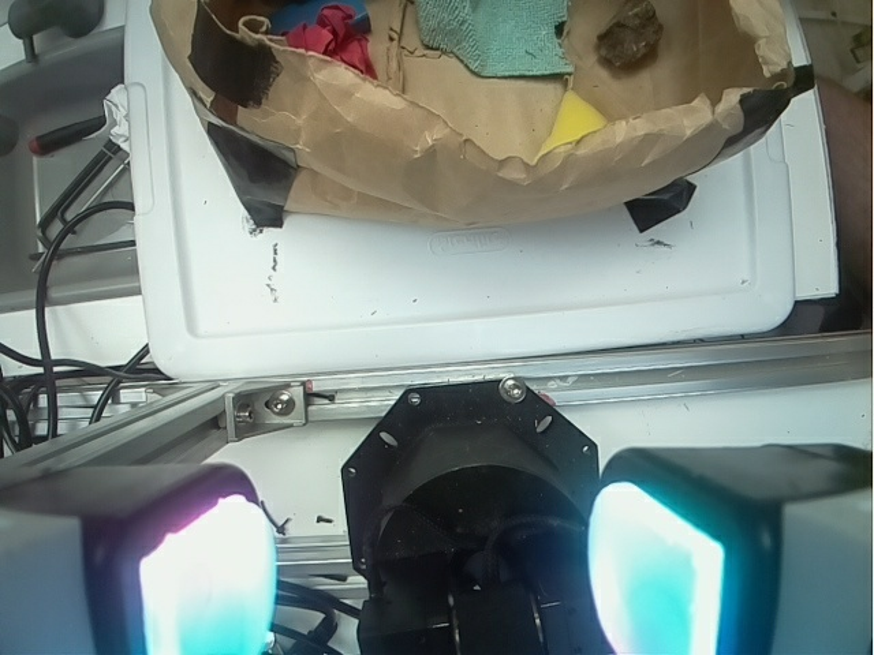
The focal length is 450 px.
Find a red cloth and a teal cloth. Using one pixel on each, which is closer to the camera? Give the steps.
Red cloth: pixel (332, 37), depth ≈ 24.2 cm
Teal cloth: pixel (501, 37), depth ≈ 27.1 cm
Comparison: 24.2 < 27.1
Closer: red cloth
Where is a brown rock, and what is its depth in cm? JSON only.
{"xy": [632, 33], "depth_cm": 24.5}
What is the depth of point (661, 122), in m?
0.156
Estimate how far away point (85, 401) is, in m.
0.347
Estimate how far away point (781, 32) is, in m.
0.163
